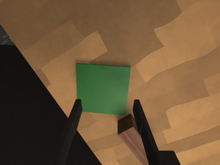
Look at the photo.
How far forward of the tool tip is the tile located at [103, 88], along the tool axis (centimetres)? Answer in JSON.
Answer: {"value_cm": 4.1}
